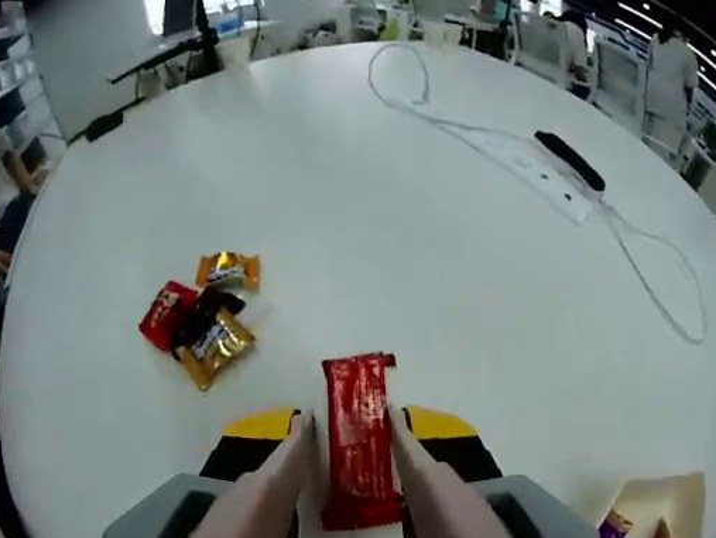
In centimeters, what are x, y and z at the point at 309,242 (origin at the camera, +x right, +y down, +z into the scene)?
(-3.3, -1.8, 20.2)

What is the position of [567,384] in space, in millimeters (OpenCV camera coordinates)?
(125, 69, 137)

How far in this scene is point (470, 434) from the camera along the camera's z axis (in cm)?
8.0

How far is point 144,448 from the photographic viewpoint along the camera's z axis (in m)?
0.112

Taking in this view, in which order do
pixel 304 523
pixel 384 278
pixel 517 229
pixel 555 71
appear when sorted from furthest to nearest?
pixel 555 71
pixel 517 229
pixel 384 278
pixel 304 523

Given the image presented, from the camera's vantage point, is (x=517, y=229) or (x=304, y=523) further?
(x=517, y=229)

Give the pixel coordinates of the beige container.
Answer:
(648, 535)

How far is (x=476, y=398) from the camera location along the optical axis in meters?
0.138

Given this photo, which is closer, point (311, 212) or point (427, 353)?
point (427, 353)

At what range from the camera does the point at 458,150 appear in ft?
0.926

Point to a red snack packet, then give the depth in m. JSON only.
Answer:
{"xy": [359, 459], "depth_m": 0.111}

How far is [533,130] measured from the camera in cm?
33.7

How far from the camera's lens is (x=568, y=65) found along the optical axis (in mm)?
1096

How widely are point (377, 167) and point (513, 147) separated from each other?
176mm

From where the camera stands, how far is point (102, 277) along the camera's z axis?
182mm

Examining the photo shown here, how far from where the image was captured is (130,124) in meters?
0.397

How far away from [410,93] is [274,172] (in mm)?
267

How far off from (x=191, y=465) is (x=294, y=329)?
0.319 feet

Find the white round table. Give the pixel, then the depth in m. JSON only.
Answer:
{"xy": [459, 274], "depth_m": 0.186}

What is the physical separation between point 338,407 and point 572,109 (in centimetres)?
69.8
